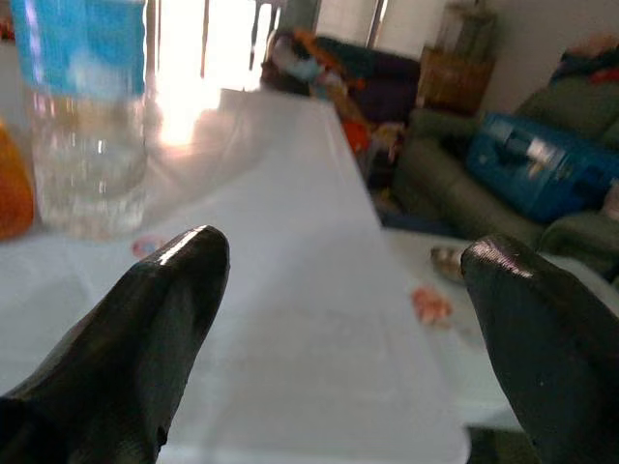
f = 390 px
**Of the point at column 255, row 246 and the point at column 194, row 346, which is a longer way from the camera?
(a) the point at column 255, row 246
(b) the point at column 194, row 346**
a

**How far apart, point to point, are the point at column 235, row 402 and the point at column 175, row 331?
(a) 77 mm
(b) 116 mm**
b

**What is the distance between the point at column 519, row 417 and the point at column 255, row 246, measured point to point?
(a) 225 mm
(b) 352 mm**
a

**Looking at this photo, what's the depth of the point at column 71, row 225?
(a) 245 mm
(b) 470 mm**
a

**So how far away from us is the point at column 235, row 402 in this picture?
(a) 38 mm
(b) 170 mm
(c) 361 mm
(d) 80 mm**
b

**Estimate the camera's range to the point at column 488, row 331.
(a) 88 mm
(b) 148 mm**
a

